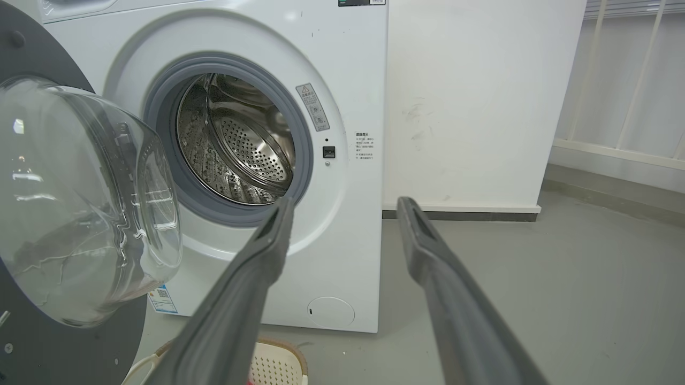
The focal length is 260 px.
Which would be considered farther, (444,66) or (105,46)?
(444,66)

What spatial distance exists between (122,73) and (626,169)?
2.127m

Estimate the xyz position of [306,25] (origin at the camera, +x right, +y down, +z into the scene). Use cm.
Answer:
(-4.8, -24.2, 39.1)

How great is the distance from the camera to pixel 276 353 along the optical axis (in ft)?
1.667

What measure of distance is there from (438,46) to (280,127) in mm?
604

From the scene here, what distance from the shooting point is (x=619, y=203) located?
1203mm

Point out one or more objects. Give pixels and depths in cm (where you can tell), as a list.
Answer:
- cream perforated laundry basket (272, 363): 52.0 cm
- washing machine door (80, 202)
- white washing machine (353, 79): 41.0 cm

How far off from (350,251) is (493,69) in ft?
2.702

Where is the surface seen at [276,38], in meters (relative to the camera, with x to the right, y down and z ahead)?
(-0.099, -0.235, 0.413)

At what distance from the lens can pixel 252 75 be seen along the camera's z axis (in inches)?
17.46

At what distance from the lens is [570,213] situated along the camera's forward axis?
3.791 ft

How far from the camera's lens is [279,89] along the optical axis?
17.58 inches

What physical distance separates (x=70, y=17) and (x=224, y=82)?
40.7 cm

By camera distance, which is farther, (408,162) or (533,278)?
(408,162)

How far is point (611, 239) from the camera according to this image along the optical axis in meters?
0.982

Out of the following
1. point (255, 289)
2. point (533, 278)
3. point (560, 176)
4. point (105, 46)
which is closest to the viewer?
point (255, 289)

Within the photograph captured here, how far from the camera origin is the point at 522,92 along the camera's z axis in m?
0.919

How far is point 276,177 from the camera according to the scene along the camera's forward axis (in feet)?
3.065
